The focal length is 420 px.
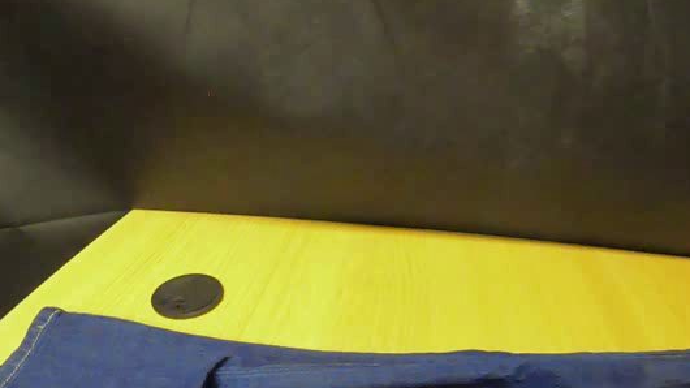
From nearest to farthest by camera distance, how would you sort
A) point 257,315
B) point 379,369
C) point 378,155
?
point 379,369 → point 257,315 → point 378,155

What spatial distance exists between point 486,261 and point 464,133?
11.7 centimetres

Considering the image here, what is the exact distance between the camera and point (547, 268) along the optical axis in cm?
32.1

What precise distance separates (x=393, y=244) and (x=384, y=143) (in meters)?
0.095

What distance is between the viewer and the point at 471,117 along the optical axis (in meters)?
0.317

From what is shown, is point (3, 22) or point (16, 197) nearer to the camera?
point (3, 22)

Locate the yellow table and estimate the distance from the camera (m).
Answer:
(457, 272), 0.312 m

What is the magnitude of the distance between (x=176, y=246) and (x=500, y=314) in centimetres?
27.0

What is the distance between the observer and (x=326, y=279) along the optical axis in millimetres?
298

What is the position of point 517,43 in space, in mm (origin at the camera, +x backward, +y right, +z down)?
(-282, 136, -132)

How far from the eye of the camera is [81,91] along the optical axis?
32.1 cm

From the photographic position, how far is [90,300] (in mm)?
259

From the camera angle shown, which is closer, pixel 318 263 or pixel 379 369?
pixel 379 369

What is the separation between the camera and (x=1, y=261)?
1.208ft

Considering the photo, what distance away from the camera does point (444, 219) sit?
0.370 metres

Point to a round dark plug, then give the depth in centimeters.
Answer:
[186,294], 27.1 centimeters

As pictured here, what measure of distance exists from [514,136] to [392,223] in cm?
14.2

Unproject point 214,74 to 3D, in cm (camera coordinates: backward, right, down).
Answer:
(-31.5, -10.0, -11.3)

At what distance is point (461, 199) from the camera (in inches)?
14.02
